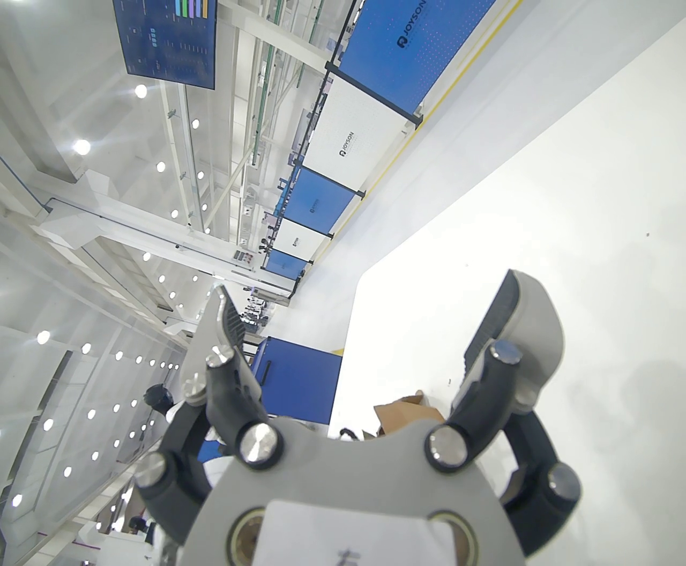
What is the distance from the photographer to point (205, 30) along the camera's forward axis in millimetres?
2410

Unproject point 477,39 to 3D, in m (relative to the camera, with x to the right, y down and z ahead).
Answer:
(1.190, -2.209, 2.378)

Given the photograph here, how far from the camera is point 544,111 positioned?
139.7cm

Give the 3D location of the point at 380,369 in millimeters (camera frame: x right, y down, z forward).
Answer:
(69, 236, 613)

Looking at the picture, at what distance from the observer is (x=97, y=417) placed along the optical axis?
470.6cm

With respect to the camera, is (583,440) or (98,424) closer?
(583,440)

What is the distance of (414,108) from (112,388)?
7.67 metres

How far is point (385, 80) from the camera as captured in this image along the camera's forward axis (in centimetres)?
280.1

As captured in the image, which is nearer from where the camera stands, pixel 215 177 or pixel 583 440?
pixel 583 440

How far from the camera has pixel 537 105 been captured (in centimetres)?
146.3

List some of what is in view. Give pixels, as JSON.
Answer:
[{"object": "carton", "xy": [407, 408]}]

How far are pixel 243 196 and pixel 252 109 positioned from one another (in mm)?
1823

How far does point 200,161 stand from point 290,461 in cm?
638.5

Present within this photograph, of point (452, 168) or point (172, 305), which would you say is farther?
point (172, 305)

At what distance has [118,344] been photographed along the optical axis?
203.06 inches

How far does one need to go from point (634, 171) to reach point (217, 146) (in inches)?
235.94

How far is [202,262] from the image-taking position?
15.065 feet

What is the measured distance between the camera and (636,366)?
22.6 centimetres
